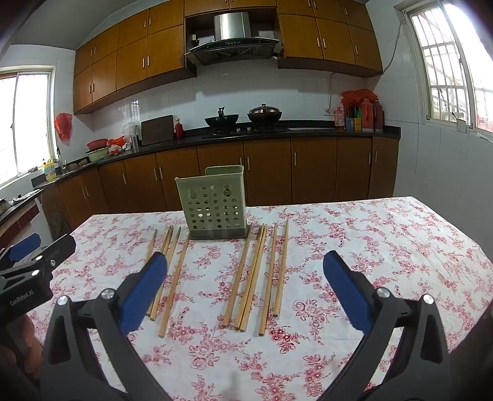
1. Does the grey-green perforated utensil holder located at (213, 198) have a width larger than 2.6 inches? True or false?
true
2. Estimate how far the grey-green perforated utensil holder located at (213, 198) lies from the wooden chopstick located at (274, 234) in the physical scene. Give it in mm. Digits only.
151
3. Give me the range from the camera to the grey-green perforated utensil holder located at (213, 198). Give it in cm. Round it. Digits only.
36
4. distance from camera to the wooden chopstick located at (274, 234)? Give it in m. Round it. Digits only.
0.40
